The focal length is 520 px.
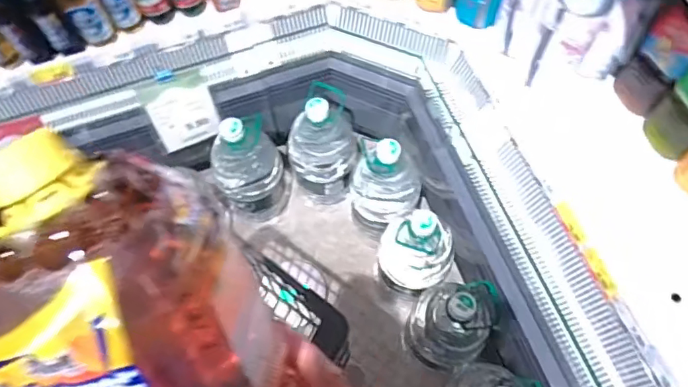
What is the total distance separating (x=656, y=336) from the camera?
3.043ft

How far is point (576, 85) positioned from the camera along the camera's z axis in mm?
1067

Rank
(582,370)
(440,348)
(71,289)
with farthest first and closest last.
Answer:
(440,348) > (582,370) > (71,289)

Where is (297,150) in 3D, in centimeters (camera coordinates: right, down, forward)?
(-10.9, -10.0, 121.3)

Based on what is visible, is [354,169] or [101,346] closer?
[101,346]

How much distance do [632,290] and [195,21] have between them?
1.054 meters

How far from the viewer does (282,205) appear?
4.459 feet

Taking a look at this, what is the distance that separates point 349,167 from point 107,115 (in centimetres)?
54.7

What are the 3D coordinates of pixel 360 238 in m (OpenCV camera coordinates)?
(0.042, 0.118, 1.348)

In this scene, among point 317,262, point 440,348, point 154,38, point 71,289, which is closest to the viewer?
point 71,289

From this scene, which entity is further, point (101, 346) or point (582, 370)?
point (582, 370)

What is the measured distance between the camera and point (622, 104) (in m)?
1.062

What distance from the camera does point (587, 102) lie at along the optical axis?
107.4 centimetres

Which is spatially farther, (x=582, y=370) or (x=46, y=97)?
(x=46, y=97)

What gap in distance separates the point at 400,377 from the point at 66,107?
3.182 feet

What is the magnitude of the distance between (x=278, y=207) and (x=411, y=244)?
435 mm

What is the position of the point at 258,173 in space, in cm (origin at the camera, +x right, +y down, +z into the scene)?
(-20.6, -4.9, 125.7)

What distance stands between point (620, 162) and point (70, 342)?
109.7 centimetres

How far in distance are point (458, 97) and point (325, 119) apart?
30.4 centimetres

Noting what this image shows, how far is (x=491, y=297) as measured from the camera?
3.361 ft

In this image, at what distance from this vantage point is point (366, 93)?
1301mm

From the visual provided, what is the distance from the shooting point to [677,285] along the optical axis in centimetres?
94.9

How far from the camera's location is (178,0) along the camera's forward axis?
44.16 inches
